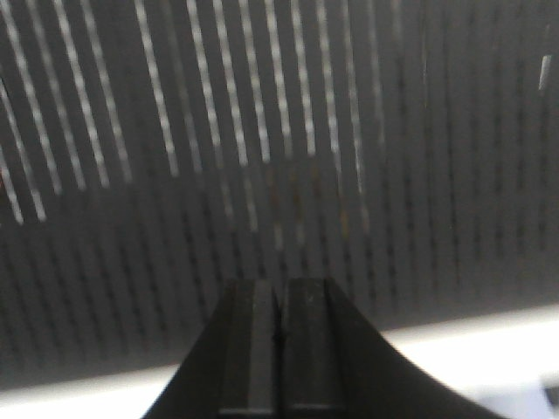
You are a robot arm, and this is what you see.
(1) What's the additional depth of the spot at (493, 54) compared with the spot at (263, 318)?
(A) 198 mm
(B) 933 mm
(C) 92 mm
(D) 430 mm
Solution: (A) 198 mm
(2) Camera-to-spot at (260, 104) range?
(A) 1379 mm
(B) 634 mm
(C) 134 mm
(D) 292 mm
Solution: (D) 292 mm
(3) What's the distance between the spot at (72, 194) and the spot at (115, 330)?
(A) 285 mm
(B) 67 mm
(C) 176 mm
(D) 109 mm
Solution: (D) 109 mm
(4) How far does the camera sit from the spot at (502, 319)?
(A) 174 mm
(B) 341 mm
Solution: (B) 341 mm
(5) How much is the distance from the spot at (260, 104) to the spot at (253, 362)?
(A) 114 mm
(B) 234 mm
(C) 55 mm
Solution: (B) 234 mm
